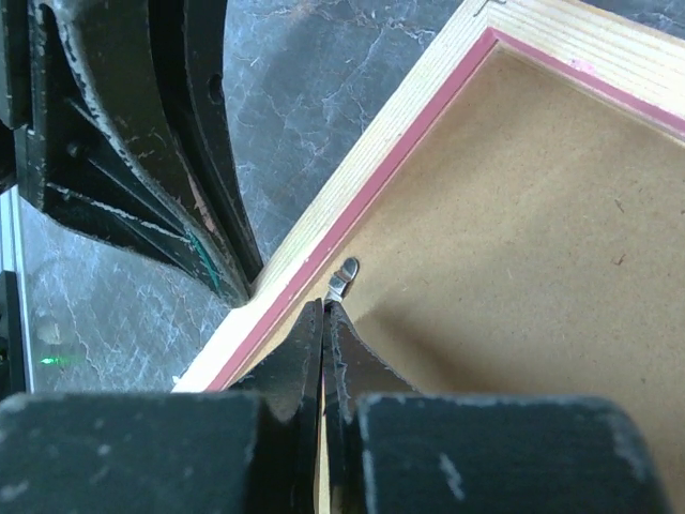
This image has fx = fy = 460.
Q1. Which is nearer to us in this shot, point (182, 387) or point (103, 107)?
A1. point (103, 107)

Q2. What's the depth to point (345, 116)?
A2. 20 centimeters

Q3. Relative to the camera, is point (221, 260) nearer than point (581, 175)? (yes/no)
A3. no

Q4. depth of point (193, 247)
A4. 16 centimeters

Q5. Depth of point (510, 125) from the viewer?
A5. 14 centimeters

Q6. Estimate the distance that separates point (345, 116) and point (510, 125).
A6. 8 centimeters

